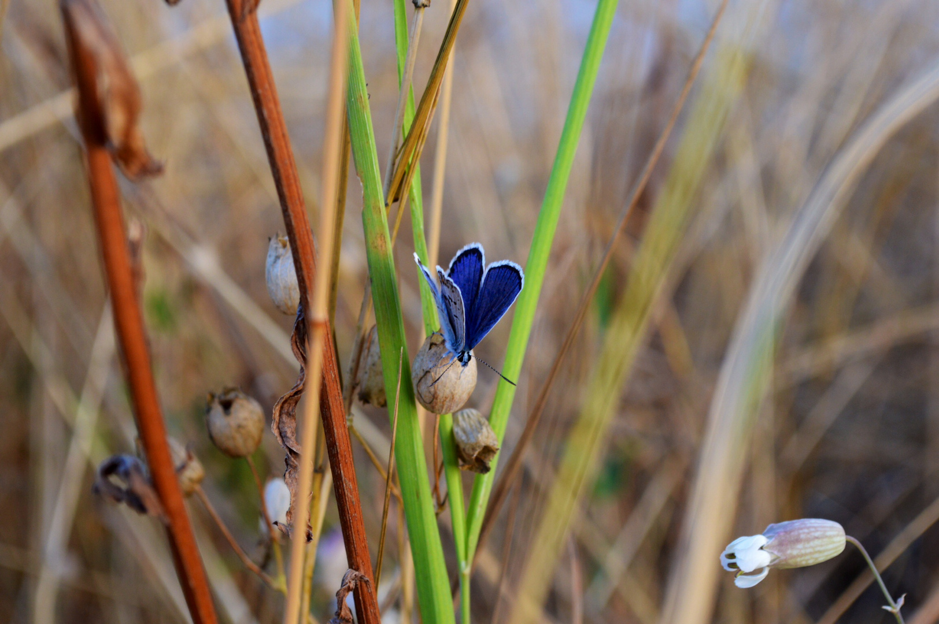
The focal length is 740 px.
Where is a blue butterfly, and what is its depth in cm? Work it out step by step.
Position in the image: (472, 297)
Edges: (451, 353), (481, 246)
Size in the image = √((481 − 451)² + (353 − 246)²) = 111 px
Actual size ≈ 1.5 cm
Depth = focal length × actual size / size in the image = 740 × 1.5 / 111 = 10.0 cm
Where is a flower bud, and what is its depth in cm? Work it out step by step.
Position in the image: (782, 549)
Edges: (720, 564), (843, 531)
Size in the image = √((843 − 720)² + (564 − 531)²) = 127 px
Actual size ≈ 2.0 cm
Depth = focal length × actual size / size in the image = 740 × 2.0 / 127 = 11.7 cm
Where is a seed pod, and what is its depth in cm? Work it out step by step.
Position in the image: (442, 377)
Edges: (427, 338), (454, 409)
Size in the image = √((454 − 427)² + (409 − 338)²) = 76 px
Actual size ≈ 1.0 cm
Depth = focal length × actual size / size in the image = 740 × 1.0 / 76 = 9.7 cm
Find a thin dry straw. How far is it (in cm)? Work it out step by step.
Position in the image: (388, 482)
Edges: (377, 591), (403, 349)
Size in the image = √((403 − 377)² + (591 − 349)²) = 243 px
Actual size ≈ 3.3 cm
Depth = focal length × actual size / size in the image = 740 × 3.3 / 243 = 10.0 cm
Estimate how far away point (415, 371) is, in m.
0.104
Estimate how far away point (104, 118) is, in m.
0.064
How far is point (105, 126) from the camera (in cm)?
6.4
